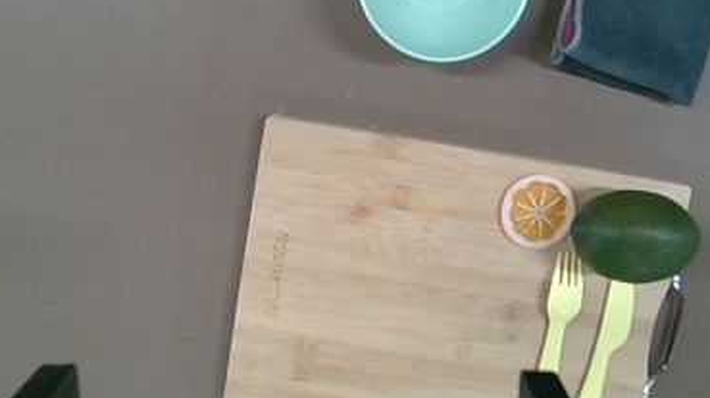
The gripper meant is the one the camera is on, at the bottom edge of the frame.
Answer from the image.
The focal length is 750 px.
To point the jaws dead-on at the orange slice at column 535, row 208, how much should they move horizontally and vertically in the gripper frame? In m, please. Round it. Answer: 0.15 to the right; 0.06 down
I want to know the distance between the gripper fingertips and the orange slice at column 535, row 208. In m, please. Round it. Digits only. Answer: 0.43
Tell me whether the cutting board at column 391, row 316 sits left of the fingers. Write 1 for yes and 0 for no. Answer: 0
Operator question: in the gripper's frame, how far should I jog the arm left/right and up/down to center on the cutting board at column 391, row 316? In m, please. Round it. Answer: 0.04 to the right; 0.14 down
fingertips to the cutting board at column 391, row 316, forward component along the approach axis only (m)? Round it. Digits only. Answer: 0.40
